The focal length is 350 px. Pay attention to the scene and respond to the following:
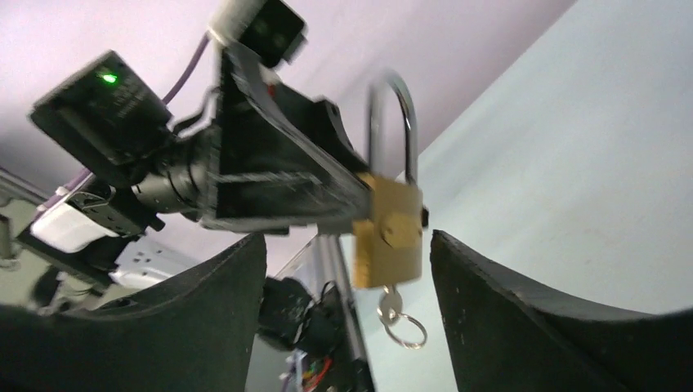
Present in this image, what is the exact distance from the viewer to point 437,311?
1.439ft

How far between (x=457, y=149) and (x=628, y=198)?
29.2cm

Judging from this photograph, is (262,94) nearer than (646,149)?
Yes

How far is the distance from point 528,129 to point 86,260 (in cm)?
62.6

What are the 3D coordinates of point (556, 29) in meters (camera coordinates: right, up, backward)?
(0.358, 0.289, -0.600)

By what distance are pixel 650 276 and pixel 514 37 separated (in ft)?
1.80

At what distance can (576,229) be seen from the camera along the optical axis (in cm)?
36.6

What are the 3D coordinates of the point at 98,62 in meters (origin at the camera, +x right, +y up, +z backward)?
(-0.145, 0.078, -0.202)

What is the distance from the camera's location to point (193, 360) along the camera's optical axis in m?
0.08

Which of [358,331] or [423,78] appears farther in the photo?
[423,78]

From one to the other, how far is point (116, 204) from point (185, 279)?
0.716 feet

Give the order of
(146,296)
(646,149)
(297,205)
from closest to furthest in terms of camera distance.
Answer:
(146,296) → (297,205) → (646,149)

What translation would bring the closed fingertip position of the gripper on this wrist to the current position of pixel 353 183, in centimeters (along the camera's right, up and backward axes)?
(0.2, 2.3, -0.6)

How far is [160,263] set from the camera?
471 millimetres

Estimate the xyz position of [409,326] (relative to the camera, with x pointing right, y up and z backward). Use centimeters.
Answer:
(7.8, -16.8, -45.8)

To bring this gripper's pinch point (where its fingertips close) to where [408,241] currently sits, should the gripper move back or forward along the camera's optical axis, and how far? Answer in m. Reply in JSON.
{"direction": "forward", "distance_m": 0.023}

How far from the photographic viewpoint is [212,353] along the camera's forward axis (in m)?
0.09

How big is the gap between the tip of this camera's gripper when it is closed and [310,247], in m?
0.68

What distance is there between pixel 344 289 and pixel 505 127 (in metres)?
0.37

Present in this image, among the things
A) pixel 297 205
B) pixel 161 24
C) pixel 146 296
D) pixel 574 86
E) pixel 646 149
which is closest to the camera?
pixel 146 296

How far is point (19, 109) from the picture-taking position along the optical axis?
59.8 centimetres

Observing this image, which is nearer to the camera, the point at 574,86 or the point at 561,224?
the point at 561,224

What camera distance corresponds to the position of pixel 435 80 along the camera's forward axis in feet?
2.29

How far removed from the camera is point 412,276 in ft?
0.57

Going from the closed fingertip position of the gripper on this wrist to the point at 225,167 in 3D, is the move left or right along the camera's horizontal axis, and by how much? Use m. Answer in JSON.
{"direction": "left", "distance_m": 0.062}

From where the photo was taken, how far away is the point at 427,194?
0.60 meters

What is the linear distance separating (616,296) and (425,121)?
1.645ft
